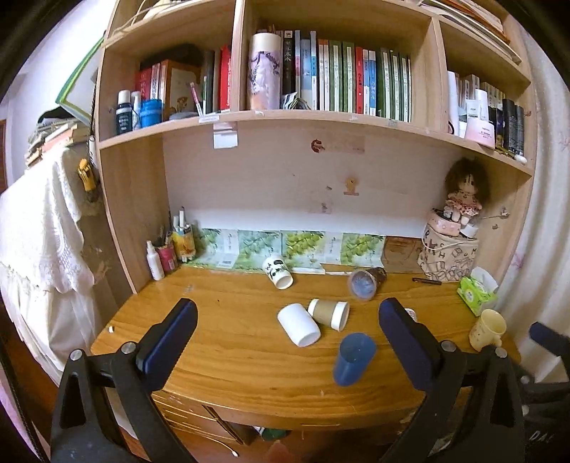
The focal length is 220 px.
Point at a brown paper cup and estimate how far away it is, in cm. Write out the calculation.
Position in the image: (328, 313)
Opposite edges: (323, 325), (331, 300)
Apparent size = √((331 − 323)² + (325 − 300)²) = 26 px
True size ≈ 5.8 cm
Distance from the camera = focal length × true size ÷ apparent size = 220 × 5.8 ÷ 26 = 49.1 cm
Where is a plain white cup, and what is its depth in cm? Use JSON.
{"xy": [298, 325], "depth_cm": 42.7}
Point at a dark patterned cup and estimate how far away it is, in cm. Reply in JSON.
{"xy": [366, 281], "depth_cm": 56.0}
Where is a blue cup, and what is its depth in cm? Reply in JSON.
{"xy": [353, 359], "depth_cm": 30.6}
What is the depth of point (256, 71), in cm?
30.7
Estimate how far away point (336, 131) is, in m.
0.58
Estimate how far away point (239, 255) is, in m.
0.78
